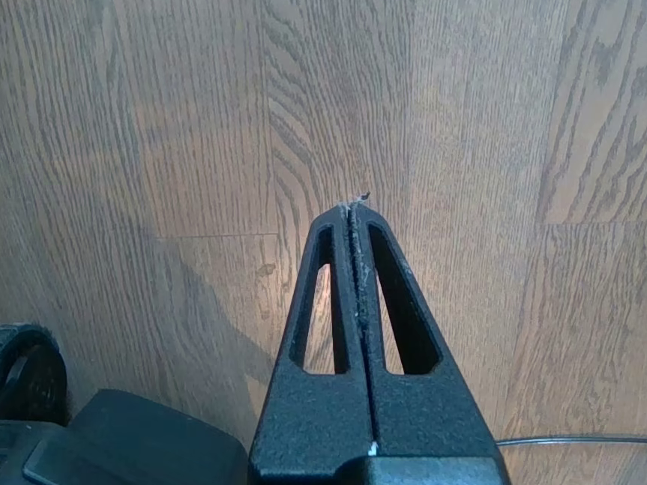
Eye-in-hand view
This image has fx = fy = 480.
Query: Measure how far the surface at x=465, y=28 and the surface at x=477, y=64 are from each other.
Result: 3.0 cm
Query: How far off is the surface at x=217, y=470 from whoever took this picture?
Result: 50.9 cm
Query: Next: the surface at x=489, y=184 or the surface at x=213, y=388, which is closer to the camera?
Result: the surface at x=489, y=184
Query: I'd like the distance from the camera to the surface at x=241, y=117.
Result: 42.7 cm
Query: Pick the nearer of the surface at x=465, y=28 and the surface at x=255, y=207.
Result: the surface at x=465, y=28
